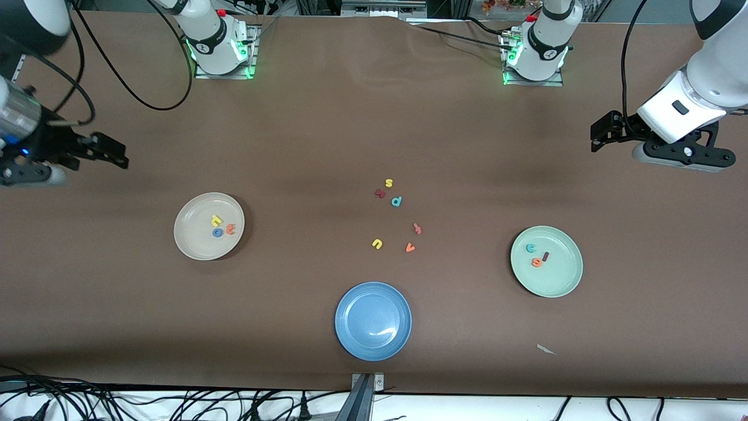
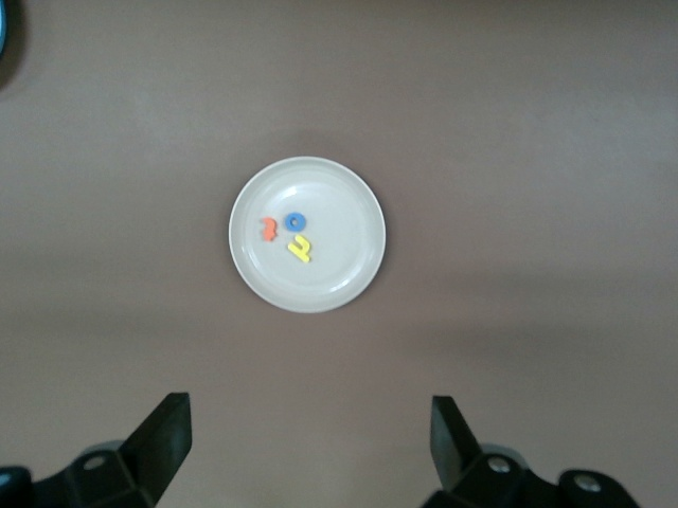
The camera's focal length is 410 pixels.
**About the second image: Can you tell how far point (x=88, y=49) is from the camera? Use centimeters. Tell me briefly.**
50.8cm from the camera.

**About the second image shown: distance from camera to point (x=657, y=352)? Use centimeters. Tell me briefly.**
Looks like 56.1cm.

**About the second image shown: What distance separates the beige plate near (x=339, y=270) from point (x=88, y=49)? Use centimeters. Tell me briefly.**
~42.1cm

